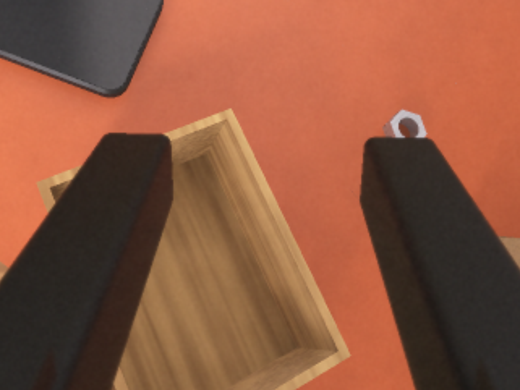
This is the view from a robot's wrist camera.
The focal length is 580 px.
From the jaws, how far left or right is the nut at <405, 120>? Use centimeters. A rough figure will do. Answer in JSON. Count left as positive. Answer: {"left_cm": -8}
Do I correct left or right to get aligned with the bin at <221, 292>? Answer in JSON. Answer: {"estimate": "left"}
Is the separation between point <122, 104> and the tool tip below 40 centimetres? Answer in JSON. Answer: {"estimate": true}
